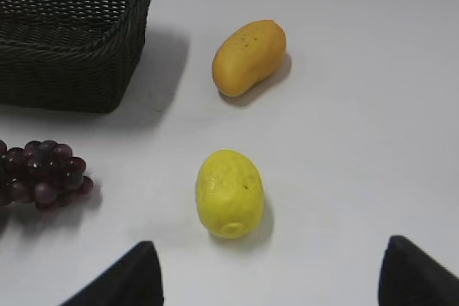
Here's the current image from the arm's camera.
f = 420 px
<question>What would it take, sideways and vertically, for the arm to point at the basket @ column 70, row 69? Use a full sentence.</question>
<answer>To point right at the basket, I need to shift 18.7cm to the left and 0.6cm up.</answer>
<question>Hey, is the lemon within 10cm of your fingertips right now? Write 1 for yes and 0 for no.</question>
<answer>0</answer>
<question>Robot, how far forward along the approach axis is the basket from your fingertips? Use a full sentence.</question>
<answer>To be level with the basket, the gripper must still advance 32.1cm.</answer>
